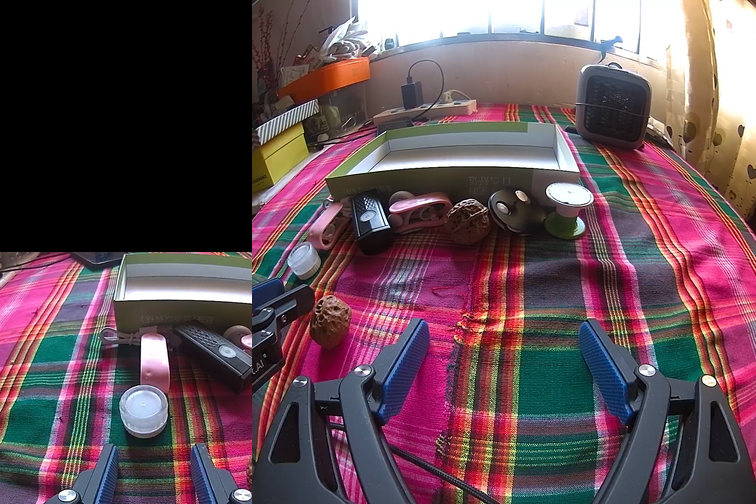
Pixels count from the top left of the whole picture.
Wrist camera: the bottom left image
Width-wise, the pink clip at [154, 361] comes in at 1.8 centimeters.
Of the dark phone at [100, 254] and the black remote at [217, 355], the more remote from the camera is the dark phone.
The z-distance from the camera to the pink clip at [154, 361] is 14.6 centimeters.
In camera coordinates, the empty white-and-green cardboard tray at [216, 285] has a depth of 27.3 centimeters.
